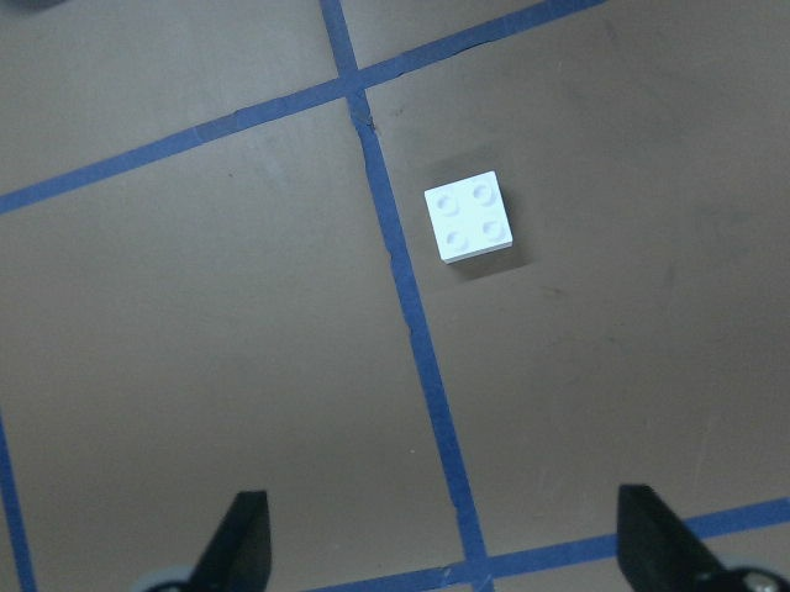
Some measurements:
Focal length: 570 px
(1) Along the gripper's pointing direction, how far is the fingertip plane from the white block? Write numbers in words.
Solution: ten centimetres
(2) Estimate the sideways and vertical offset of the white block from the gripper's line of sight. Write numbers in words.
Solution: two centimetres right, eight centimetres up
